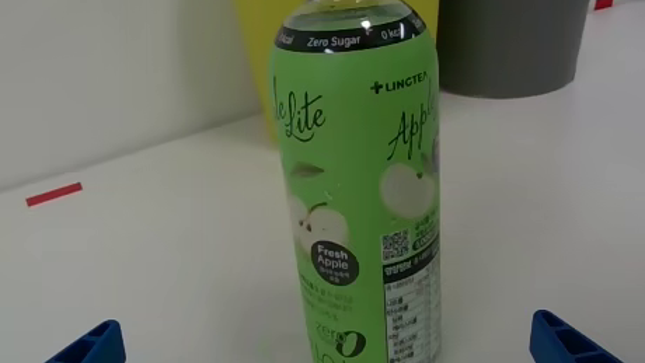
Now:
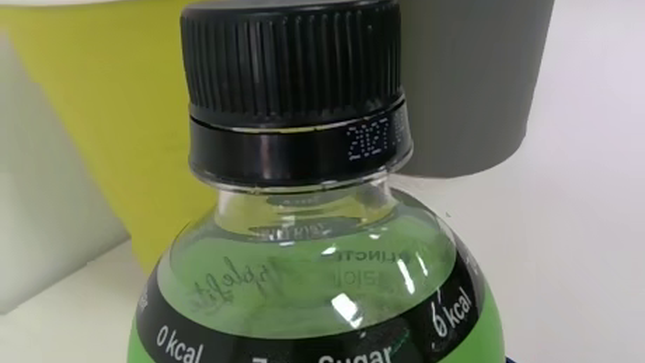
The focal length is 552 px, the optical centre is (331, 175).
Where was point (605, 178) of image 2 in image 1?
[635, 104]
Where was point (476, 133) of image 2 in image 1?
[528, 61]
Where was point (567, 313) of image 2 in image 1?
[577, 164]
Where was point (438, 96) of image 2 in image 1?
[499, 23]
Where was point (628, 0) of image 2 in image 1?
out of view
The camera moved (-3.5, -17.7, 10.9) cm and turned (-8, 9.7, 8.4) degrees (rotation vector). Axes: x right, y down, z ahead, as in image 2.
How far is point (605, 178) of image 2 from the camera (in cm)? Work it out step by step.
In image 1: (635, 104)
Lens distortion: small
Without the rotation = (635, 104) rotated by (8, -9.7, -8.4) degrees = (512, -4)
Disparity in y = -4 - 178 = -182 px
Pixels from centre = -4 - 175 = -179 px
Depth = (focal length · move down - pixels from centre · move ahead) / disparity = (552 · (-17.7) - (-179) · 10.9) / (-182) = (-9770.4 - (-1951.1)) / (-182) = -7819.3 / (-182) = 43.0 cm
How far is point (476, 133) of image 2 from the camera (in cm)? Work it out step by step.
In image 1: (528, 61)
Lens distortion: small
Without the rotation = (528, 61) rotated by (8, -9.7, -8.4) degrees = (410, -37)
Disparity in y = -37 - 133 = -170 px
Pixels from centre = -37 - 175 = -212 px
Depth = (focal length · move down - pixels from centre · move ahead) / disparity = (552 · (-17.7) - (-212) · 10.9) / (-170) = (-9770.4 - (-2310.8)) / (-170) = -7459.6 / (-170) = 43.9 cm
